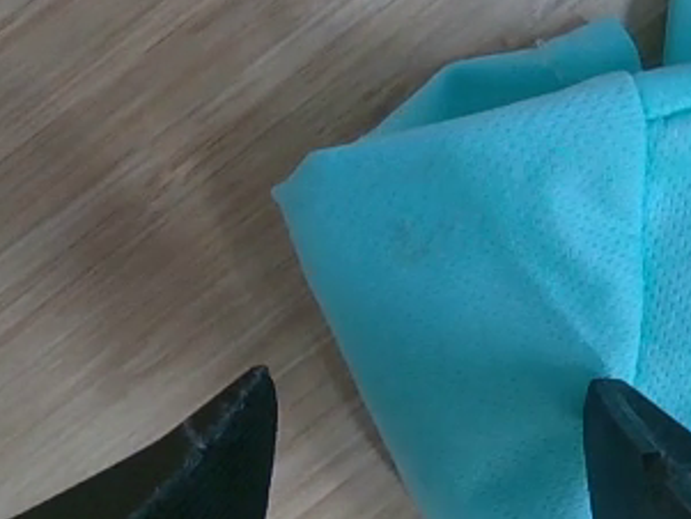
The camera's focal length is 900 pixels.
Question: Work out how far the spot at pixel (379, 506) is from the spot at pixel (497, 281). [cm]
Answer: 6.6 centimeters.

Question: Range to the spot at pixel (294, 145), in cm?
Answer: 16.5 centimeters.

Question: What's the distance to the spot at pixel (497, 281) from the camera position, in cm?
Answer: 14.6 centimeters.

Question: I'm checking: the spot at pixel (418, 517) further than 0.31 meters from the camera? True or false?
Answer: False.

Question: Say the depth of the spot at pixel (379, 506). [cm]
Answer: 18.8 centimeters.

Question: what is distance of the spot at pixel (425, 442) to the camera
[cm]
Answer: 15.7 centimeters.

